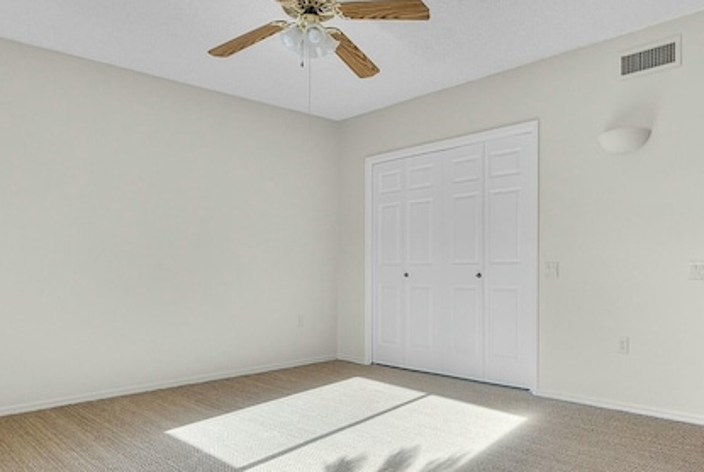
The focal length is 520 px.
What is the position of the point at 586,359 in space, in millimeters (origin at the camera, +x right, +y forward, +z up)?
(1770, 3730, -929)

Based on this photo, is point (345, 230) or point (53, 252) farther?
point (345, 230)

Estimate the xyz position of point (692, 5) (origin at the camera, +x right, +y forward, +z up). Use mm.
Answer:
(2160, 3159, 1456)

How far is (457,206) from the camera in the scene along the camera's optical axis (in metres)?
4.81

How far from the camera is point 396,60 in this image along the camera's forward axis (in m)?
4.21

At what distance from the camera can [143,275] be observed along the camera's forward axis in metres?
4.66

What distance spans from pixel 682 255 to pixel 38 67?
479 cm

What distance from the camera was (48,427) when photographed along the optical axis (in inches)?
144

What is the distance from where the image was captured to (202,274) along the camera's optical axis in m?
5.00

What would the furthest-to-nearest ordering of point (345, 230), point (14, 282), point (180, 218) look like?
point (345, 230) > point (180, 218) > point (14, 282)

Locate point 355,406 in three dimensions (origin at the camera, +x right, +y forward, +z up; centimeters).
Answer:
(4, 386, -127)

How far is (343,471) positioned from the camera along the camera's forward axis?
266 centimetres

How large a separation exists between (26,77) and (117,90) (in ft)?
2.02

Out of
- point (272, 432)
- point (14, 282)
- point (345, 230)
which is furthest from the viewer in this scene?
point (345, 230)

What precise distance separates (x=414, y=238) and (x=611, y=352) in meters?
2.20

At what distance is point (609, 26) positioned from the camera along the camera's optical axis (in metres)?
3.47

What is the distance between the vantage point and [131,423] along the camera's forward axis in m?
3.67

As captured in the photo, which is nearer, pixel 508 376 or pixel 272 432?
pixel 272 432

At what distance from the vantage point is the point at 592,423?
10.6ft

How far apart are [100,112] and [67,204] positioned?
787 millimetres

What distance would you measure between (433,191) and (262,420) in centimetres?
260

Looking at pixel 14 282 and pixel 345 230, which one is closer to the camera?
pixel 14 282

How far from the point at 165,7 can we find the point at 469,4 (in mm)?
1894
